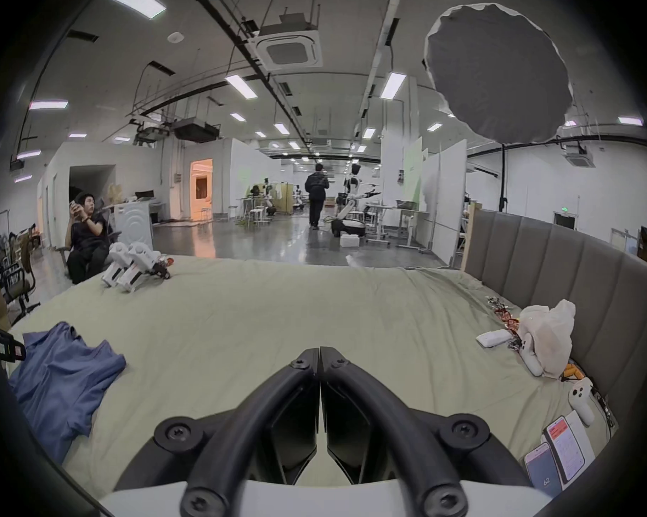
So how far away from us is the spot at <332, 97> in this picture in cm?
It's about 538 cm away.
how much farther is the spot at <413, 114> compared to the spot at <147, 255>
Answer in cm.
Around 402 cm deeper.
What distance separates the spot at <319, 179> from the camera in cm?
Looks like 423 cm.
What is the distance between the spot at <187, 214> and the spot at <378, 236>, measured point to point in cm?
Roughly 651 cm in a straight line.
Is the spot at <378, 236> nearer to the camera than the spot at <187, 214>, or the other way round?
Going with the spot at <378, 236>.
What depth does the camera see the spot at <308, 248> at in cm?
It's about 328 cm away.
